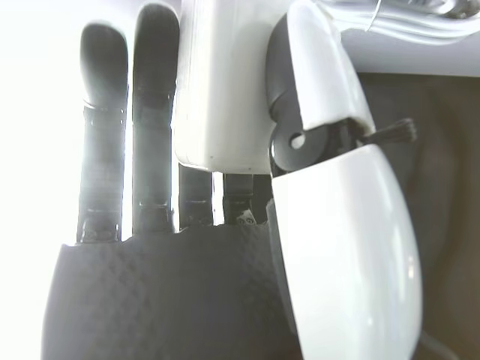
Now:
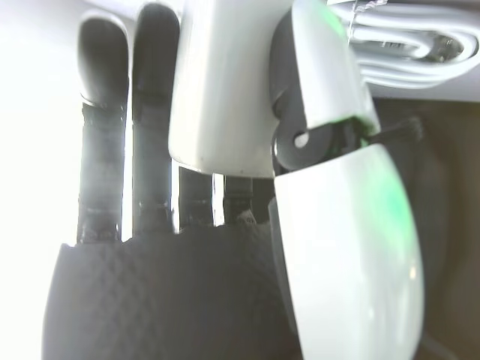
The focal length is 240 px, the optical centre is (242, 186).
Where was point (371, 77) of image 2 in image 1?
[396, 31]
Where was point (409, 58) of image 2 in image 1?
[433, 15]
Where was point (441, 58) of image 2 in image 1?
[463, 14]
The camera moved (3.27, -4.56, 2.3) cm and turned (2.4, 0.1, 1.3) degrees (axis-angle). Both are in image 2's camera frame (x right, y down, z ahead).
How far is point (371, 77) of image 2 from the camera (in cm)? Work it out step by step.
In image 1: (396, 31)
Lens distortion: too large to triangulate
Depth by eye ≈ 19.6 cm
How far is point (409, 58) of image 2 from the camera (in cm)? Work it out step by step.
In image 1: (433, 15)
Lens distortion: too large to triangulate
Depth by eye ≈ 18.3 cm
